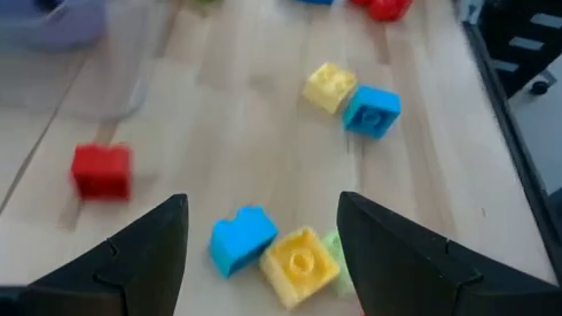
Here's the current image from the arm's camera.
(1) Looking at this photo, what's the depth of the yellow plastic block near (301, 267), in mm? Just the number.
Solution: 208
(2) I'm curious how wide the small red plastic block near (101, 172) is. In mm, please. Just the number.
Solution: 33
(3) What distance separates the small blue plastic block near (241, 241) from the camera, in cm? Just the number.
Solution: 19.7
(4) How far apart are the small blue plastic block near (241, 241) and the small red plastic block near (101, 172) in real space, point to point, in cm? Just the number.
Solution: 8.6
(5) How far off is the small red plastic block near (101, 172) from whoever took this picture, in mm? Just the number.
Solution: 206
